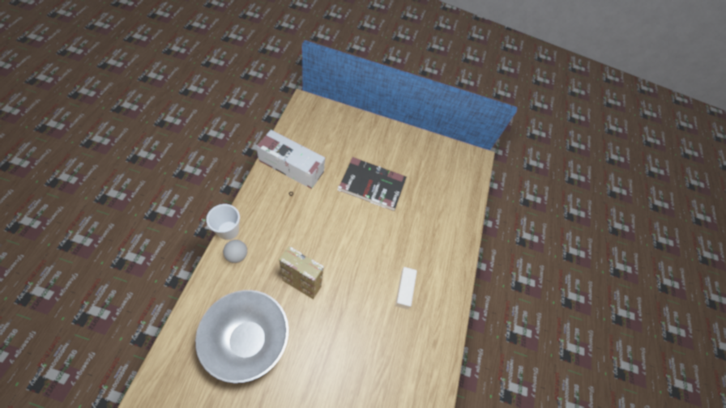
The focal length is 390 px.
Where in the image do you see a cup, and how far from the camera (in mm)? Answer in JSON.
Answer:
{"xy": [224, 221], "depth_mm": 1048}

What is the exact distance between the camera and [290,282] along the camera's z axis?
966mm

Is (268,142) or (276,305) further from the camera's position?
(268,142)

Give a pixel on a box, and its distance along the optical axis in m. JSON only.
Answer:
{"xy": [291, 159], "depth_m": 1.095}

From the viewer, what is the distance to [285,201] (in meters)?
1.11

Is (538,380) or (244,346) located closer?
(244,346)

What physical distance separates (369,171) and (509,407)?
3.829ft

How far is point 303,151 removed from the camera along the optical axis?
111.3 centimetres

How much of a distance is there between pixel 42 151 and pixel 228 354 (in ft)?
5.54

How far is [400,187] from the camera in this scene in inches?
46.04

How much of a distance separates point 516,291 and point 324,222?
1.17 m

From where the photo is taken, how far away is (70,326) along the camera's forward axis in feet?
4.98

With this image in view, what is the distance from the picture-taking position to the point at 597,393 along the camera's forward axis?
1.65 metres

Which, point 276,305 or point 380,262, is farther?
point 380,262

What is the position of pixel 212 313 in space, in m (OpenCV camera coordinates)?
(-0.346, 0.253, 0.890)

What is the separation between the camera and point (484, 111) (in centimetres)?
128.3

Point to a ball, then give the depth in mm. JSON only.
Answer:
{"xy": [235, 251], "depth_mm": 963}

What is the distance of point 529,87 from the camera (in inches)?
100.48

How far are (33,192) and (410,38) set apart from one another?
229.9cm

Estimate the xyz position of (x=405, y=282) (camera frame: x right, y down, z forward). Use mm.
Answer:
(110, 205, 1003)

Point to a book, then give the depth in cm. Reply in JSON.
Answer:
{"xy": [373, 184], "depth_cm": 116.2}
